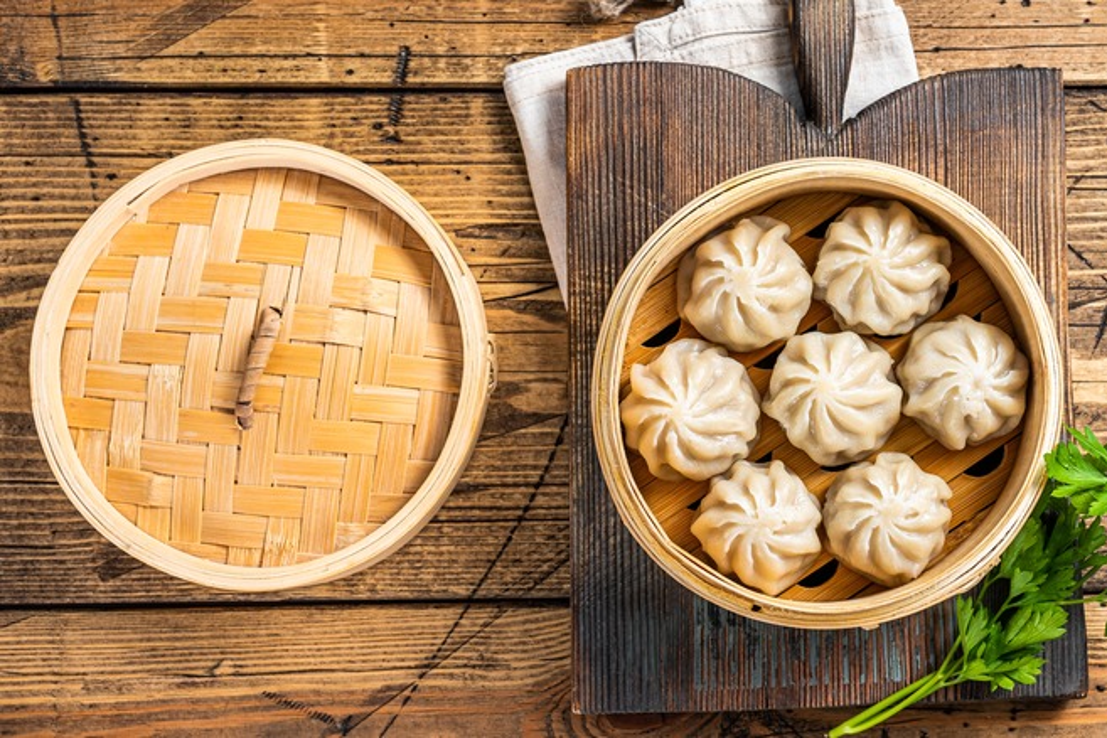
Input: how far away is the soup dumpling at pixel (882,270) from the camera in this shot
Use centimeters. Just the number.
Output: 56.5
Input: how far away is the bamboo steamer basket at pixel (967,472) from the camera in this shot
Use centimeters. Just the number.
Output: 59.2
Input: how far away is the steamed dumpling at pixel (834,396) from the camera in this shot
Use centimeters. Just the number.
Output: 56.1
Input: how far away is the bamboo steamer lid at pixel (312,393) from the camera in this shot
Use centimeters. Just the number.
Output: 58.0
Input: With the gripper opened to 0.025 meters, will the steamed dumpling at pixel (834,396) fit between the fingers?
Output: No.
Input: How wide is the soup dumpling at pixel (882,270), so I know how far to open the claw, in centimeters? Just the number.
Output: 5.0
